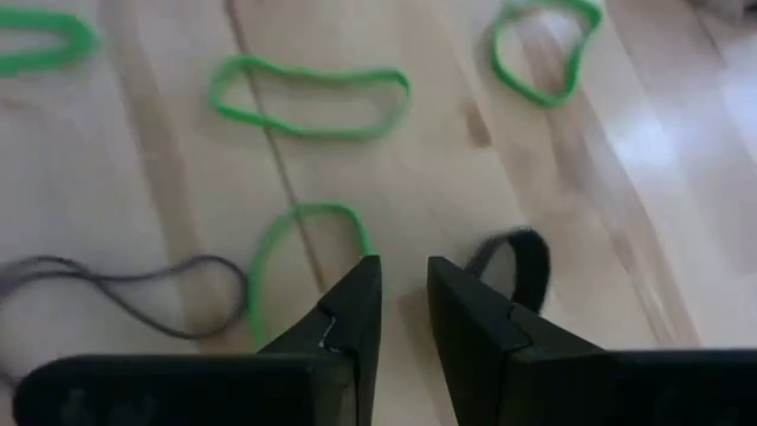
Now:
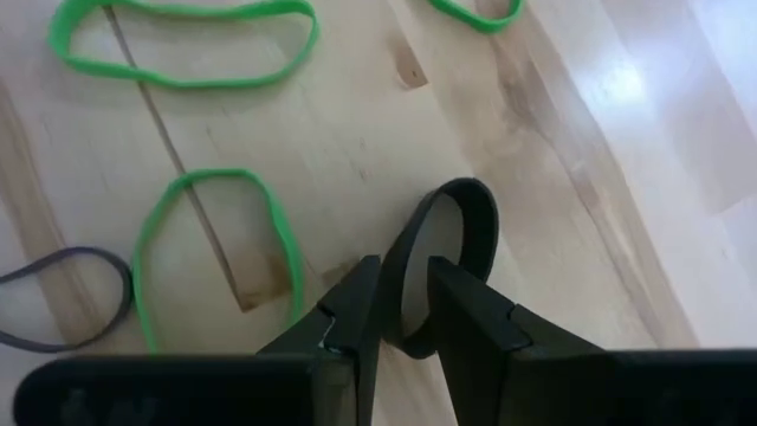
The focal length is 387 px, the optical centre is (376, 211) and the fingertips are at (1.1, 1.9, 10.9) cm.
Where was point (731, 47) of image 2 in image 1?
[753, 125]
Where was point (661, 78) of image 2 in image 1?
[689, 149]
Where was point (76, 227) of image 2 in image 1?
[210, 239]
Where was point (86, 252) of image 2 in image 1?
[216, 261]
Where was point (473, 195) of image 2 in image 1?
[531, 244]
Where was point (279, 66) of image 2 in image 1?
[376, 123]
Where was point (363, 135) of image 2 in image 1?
[439, 184]
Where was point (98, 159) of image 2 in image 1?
[230, 187]
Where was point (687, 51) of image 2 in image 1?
[713, 126]
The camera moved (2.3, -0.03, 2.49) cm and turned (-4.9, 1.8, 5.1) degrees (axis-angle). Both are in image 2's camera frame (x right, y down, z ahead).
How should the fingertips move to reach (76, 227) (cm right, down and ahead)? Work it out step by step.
Same point in image 1: (210, 239)
Lens distortion: small
Without the rotation = (210, 239) rotated by (4.9, -1.8, -5.1) degrees = (198, 221)
Parallax in x = 198 − 76 = 122 px
Pixels from centre = 198 − 376 = -178 px
Depth = (focal length × move right − pixels from centre × move ahead) ÷ parallax = (387 × 2.3 − (-178) × 2.49) ÷ 122 = (890.1 − (-443.22)) ÷ 122 = 1333.32 ÷ 122 = 10.9 cm
Right of the camera ≈ -8.6 cm
Down from the camera ≈ 0.5 cm
Offset = (right, down, depth) − fingertips = (-8.6, 0.5, 10.9) − (1.1, 1.9, 10.9) = (-9.7, -1.4, 0.0) cm
Between the fingers? no
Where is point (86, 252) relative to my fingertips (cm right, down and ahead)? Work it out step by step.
Same point in image 1: (216, 261)
Lens distortion: small
Without the rotation = (216, 261) rotated by (4.9, -1.8, -5.1) degrees = (207, 243)
Parallax in x = 207 − 86 = 121 px
Pixels from centre = 207 − 376 = -169 px
Depth = (focal length × move right − pixels from centre × move ahead) ÷ parallax = (387 × 2.3 − (-169) × 2.49) ÷ 121 = (890.1 − (-420.81)) ÷ 121 = 1310.91 ÷ 121 = 10.8 cm
Right of the camera = (x − centre x) × depth ÷ focal length = (86 − 376) × 10.8 ÷ 387 = -8.1 cm
Down from the camera = (y − centre y) × depth ÷ focal length = (252 − 211) × 10.8 ÷ 387 = 1.1 cm
Offset = (right, down, depth) − fingertips = (-8.1, 1.1, 10.8) − (1.1, 1.9, 10.9) = (-9.2, -0.8, -0.1) cm
Between the fingers? no
